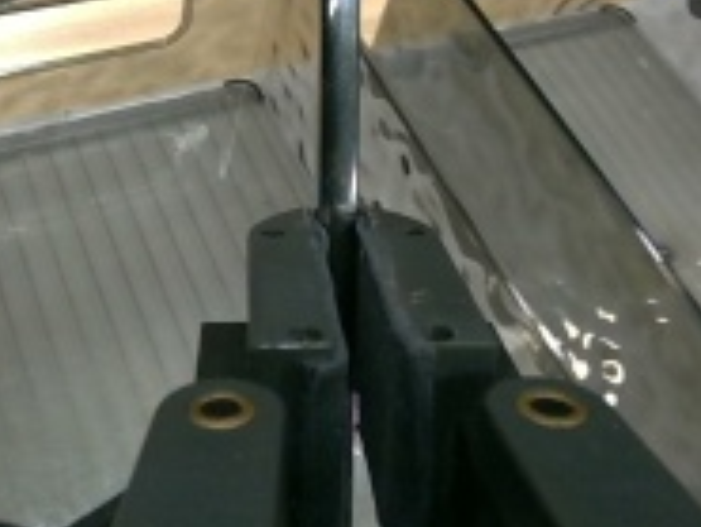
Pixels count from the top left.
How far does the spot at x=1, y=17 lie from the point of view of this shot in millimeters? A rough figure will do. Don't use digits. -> Two hundred sixty-three millimetres.
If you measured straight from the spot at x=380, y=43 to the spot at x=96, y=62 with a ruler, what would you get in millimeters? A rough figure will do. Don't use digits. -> One hundred seventeen millimetres.
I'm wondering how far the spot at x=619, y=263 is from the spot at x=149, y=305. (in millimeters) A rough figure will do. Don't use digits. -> One hundred forty-nine millimetres.
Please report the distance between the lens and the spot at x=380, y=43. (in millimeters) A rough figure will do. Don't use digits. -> Three hundred thirty-eight millimetres.
